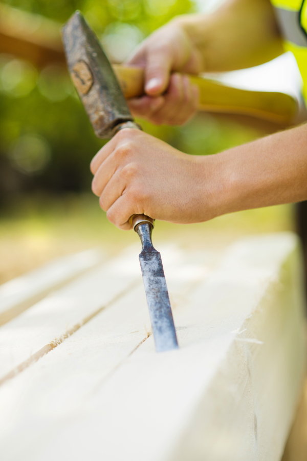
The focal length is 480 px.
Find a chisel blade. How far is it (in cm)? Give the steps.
Pixel: (156, 293)
Edge pixels: (143, 223), (168, 350)
Apparent size = √((168 − 143)² + (350 − 223)²) = 129 px
True size ≈ 10.7 cm
Distance = focal length × true size / apparent size = 480 × 10.7 / 129 = 39.8 cm
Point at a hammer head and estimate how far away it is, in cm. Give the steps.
Pixel: (94, 78)
Edge pixels: (71, 16), (112, 134)
Apparent size = √((112 − 71)² + (134 − 16)²) = 125 px
True size ≈ 13.8 cm
Distance = focal length × true size / apparent size = 480 × 13.8 / 125 = 53.0 cm
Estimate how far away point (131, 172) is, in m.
0.436
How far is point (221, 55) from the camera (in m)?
0.759
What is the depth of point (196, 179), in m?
0.436
